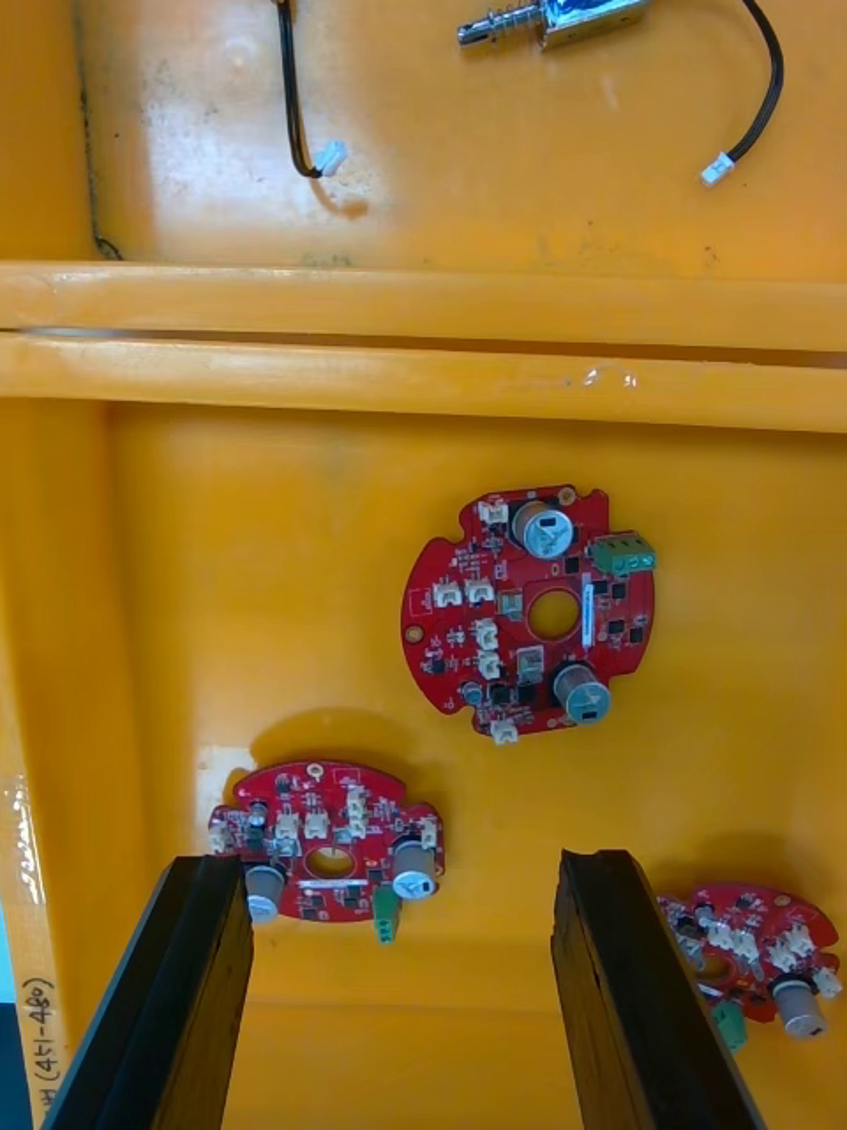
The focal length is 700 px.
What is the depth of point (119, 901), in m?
0.26
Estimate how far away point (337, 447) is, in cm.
23.6
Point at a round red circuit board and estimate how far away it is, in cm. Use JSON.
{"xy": [450, 613], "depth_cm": 23.8}
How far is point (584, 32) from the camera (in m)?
0.20
